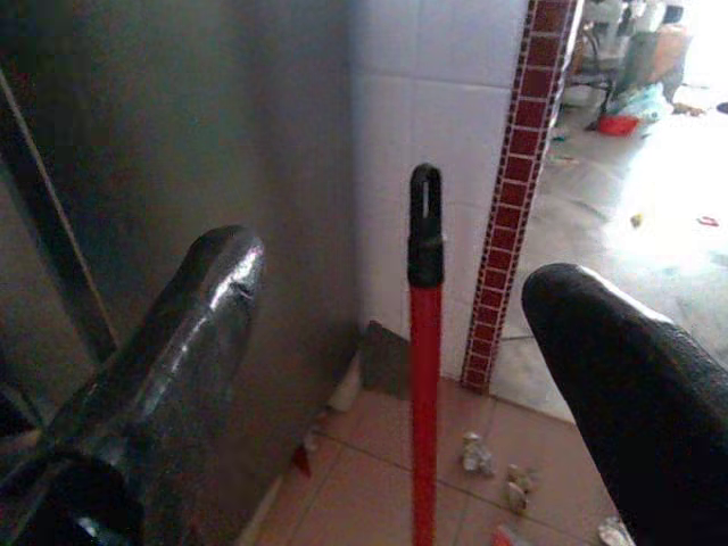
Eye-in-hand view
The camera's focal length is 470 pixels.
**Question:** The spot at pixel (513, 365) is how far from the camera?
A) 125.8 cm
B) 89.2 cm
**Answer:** A) 125.8 cm

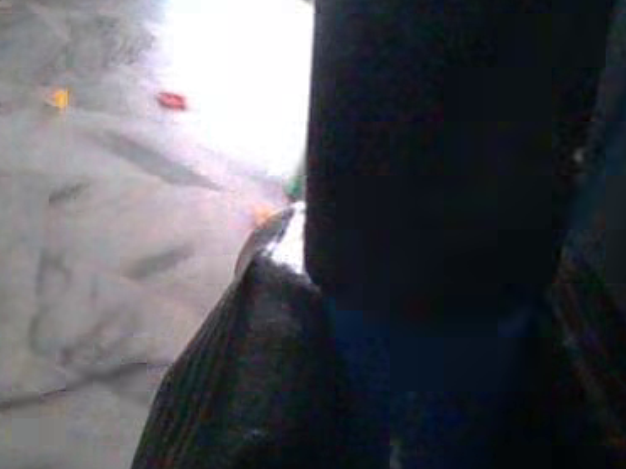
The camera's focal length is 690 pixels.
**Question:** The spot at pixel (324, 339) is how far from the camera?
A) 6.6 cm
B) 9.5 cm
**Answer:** A) 6.6 cm

